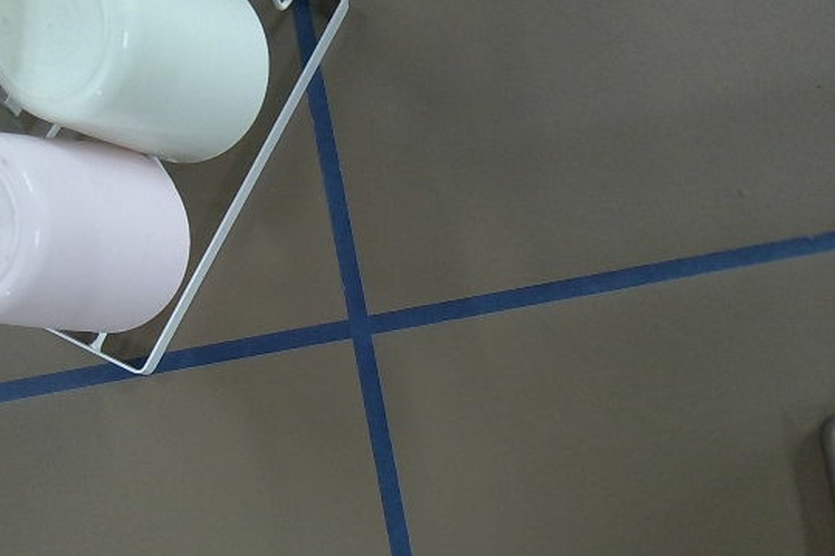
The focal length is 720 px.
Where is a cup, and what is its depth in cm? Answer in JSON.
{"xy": [17, 228], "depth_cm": 21.9}
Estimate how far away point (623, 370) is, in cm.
36.3
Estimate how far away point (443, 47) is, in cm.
38.1
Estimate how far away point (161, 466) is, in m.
0.366
